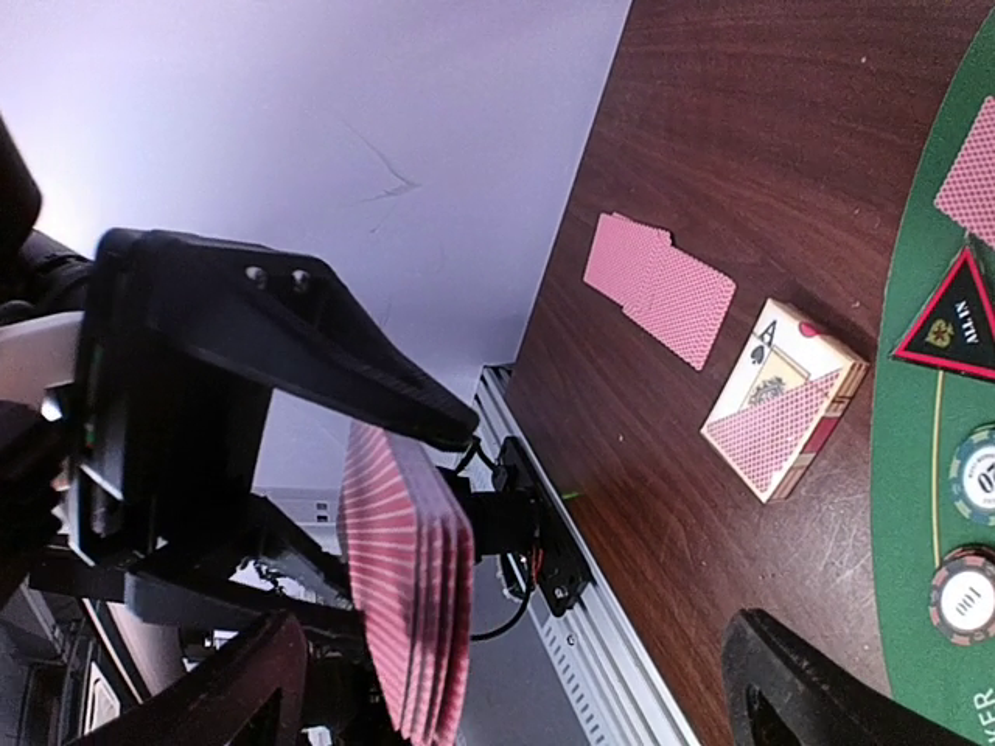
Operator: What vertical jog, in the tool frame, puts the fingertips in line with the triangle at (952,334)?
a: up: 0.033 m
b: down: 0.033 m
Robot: a
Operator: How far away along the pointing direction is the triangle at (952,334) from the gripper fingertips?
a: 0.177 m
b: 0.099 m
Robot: b
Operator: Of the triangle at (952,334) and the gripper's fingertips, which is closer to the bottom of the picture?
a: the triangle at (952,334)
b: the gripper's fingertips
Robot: b
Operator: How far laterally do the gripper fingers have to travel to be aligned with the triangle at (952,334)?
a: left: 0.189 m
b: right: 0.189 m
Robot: b
